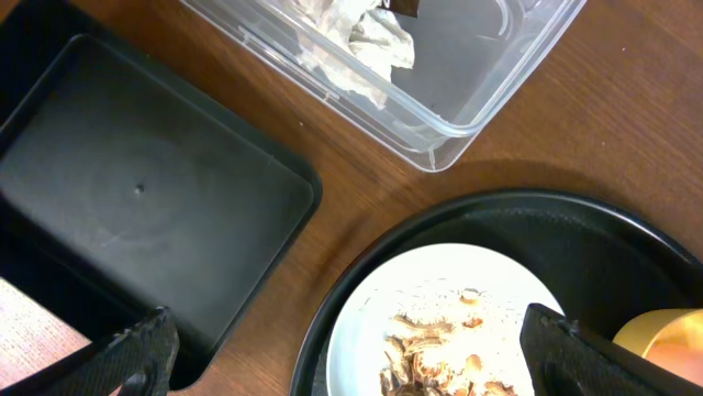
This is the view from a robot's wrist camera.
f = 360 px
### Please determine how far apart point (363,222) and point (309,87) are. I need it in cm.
12.3

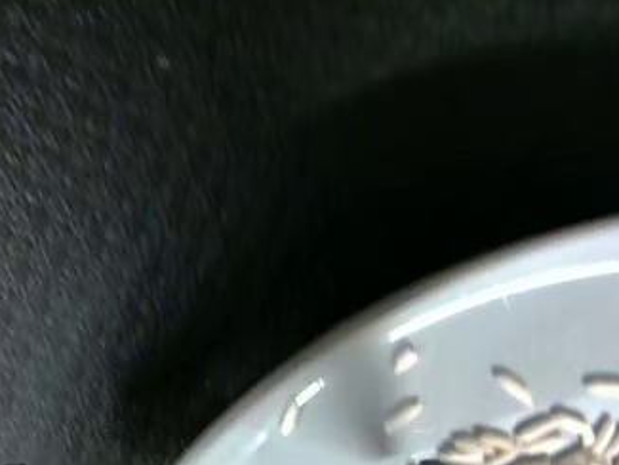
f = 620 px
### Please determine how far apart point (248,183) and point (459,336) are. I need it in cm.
4.0

